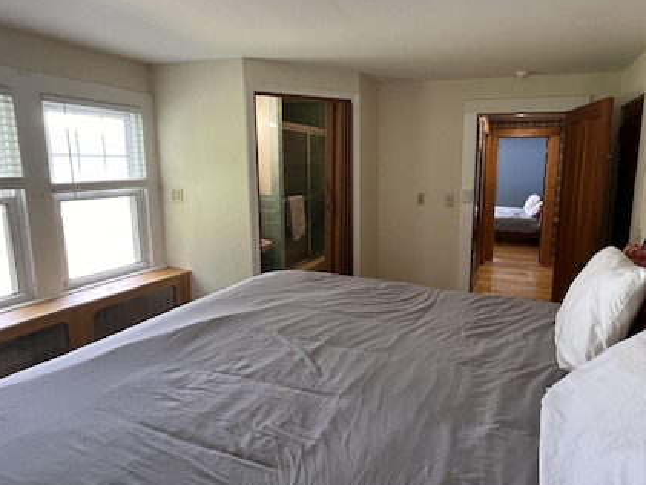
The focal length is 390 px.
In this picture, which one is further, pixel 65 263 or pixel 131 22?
pixel 65 263

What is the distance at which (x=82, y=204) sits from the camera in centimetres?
306

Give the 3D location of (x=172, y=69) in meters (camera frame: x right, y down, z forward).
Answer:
(-1.13, -1.36, 3.22)

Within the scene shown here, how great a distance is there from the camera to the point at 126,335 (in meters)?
1.68

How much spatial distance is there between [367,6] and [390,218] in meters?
2.25

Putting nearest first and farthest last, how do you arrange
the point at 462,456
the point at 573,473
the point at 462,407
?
the point at 573,473, the point at 462,456, the point at 462,407

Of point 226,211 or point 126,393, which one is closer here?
point 126,393

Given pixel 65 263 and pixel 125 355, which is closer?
pixel 125 355

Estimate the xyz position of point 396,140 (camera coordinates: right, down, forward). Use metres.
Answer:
(0.75, -1.00, 3.65)

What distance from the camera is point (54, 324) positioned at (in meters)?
2.68

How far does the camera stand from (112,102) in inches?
122

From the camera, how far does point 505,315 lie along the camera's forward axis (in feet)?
5.42

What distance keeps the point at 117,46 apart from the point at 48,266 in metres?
1.51

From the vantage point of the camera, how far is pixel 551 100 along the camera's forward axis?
2.95 m

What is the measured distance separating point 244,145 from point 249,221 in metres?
0.59

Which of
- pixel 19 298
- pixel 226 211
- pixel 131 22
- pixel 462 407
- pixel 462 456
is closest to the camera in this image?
pixel 462 456

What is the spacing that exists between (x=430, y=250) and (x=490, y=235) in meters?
1.96

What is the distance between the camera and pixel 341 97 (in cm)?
322

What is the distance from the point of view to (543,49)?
7.44 ft

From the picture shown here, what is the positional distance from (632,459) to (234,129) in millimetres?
2994

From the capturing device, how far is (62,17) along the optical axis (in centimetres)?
229

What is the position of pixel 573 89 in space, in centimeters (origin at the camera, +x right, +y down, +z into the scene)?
(209, -128, 286)

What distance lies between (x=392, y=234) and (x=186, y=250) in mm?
1859
